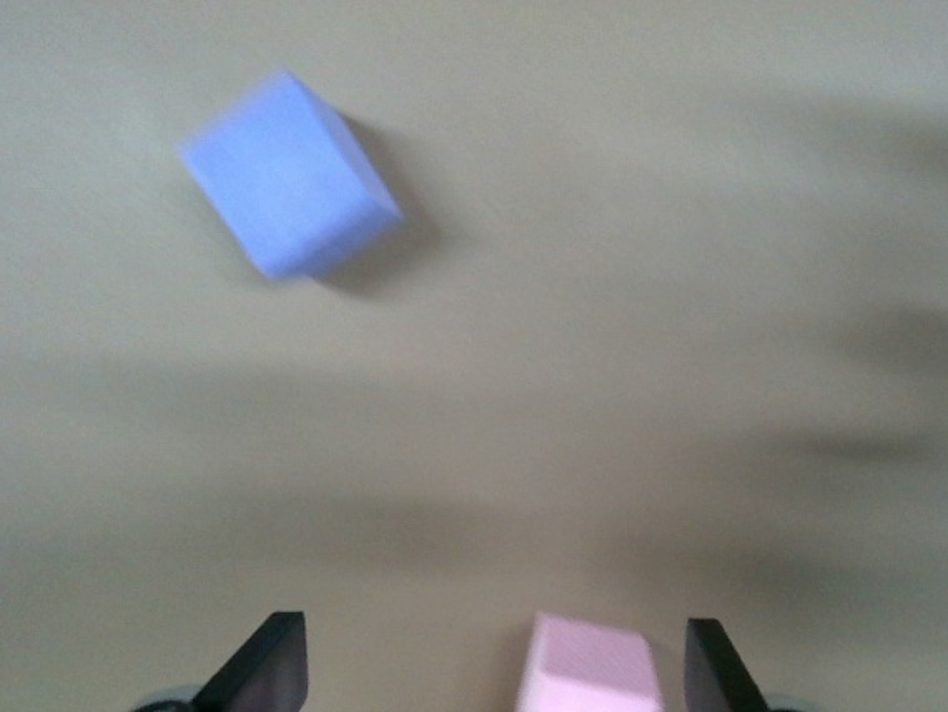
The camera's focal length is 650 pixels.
<question>If the light blue cube near (278, 165) were shoved to the left across the picture, would it head toward the middle or the edge? Return JSON.</question>
<answer>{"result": "the edge"}</answer>
<question>To nest the pink block near (589, 699) onto the light blue cube near (278, 165), which horizontal direction must the pink block near (589, 699) move as the camera sees it: left or right? Return JSON.</question>
<answer>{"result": "left"}</answer>
<question>Zoomed in at the top of this image and scrolling down, which of the light blue cube near (278, 165) or the pink block near (589, 699) comes into view first? Return JSON.</question>
<answer>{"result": "the light blue cube"}</answer>
